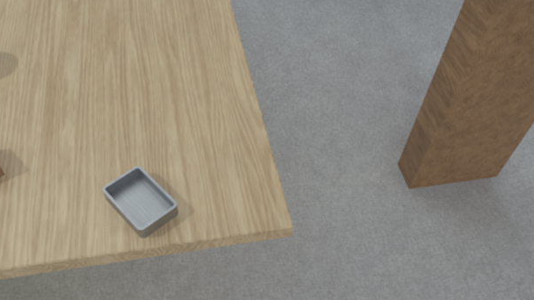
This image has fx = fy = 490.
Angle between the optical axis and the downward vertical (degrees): 41
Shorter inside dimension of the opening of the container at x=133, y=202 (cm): 6.3
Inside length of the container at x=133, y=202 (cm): 9.6
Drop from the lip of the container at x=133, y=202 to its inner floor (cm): 1.9
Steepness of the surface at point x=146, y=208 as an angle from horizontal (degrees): 0
